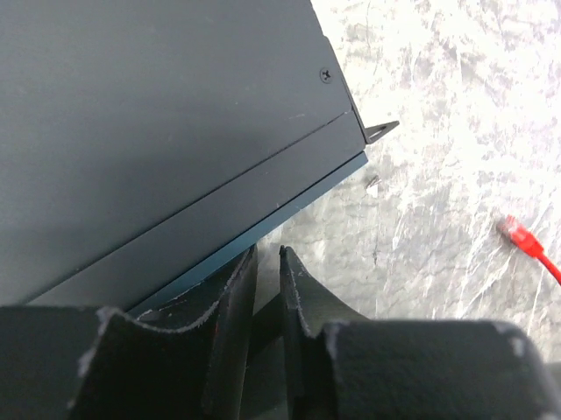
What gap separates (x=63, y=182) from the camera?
0.081 m

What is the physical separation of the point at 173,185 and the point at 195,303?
32mm

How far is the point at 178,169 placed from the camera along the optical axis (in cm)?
9.4

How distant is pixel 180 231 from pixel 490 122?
0.781ft

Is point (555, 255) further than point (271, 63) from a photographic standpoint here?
Yes

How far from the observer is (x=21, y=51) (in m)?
0.075

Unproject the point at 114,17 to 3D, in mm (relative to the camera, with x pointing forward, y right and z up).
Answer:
(84, -41, 48)

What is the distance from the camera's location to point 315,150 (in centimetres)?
11.5

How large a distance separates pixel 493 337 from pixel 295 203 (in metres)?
0.083

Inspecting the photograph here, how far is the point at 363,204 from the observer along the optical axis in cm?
18.5

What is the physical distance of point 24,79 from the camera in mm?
76

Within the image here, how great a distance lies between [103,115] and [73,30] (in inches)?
0.79

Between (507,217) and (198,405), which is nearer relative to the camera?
(198,405)

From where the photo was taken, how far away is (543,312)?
0.294 metres

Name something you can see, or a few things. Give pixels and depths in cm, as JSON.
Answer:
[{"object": "loose red plug", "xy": [517, 234], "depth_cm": 26.5}]

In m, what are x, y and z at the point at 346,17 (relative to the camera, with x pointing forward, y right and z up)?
(0.173, 0.034, 0.099)

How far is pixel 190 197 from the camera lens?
9.6 centimetres
